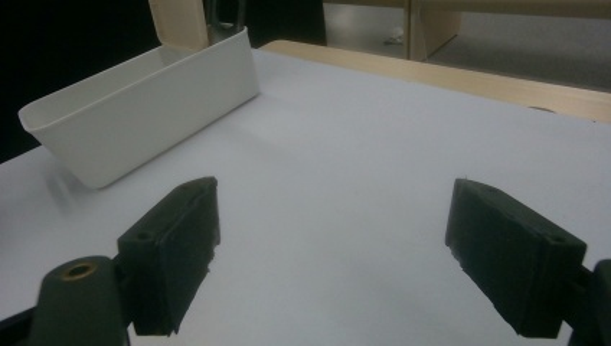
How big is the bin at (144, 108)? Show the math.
Actual span ≈ 25.6 cm
Edges: (52, 151), (253, 63)
Span in the image = √((253 - 52)² + (151 - 63)²) = 219 px
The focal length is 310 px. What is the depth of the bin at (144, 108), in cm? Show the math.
Depth = focal length · actual span / span in the image = 310 · 25.6 / 219 = 36.2 cm
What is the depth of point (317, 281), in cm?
23.3
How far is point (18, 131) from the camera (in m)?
0.750
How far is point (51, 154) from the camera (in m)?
0.456
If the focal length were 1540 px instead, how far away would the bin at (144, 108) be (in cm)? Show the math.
Depth = focal length · actual span / span in the image = 1540 · 25.6 / 219 = 180.0 cm
